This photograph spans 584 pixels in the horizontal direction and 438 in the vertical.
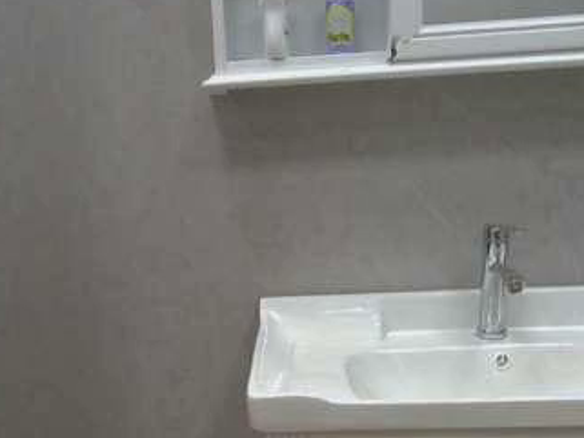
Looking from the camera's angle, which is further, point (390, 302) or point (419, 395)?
point (390, 302)

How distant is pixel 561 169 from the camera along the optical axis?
1302 mm

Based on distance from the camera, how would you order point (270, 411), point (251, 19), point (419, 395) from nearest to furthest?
point (270, 411)
point (419, 395)
point (251, 19)

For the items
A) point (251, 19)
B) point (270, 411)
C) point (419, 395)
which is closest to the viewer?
point (270, 411)

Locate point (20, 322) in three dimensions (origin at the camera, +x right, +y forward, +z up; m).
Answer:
(-0.520, 1.314, -0.198)

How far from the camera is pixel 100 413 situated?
133.1 centimetres

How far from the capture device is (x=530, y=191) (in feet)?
4.28

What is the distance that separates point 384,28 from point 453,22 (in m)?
0.12

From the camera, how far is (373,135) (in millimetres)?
1293

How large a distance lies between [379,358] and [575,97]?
55.5 centimetres

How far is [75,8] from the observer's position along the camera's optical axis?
1269 millimetres

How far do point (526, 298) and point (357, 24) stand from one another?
554 mm

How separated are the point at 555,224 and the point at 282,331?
0.51 meters

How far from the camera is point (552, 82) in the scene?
1.29 metres

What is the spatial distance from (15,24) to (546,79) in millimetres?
924

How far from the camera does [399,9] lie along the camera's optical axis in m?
1.17

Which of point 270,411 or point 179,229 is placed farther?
point 179,229

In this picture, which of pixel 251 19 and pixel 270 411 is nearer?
pixel 270 411

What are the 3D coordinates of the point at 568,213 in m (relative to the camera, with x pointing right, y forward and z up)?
(0.477, 1.309, 0.005)

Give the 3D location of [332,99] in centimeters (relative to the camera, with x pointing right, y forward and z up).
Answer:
(6.6, 128.6, 20.4)

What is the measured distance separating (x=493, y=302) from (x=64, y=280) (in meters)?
0.77

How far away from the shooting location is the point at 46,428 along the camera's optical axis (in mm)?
1332

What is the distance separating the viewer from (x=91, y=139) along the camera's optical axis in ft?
4.22
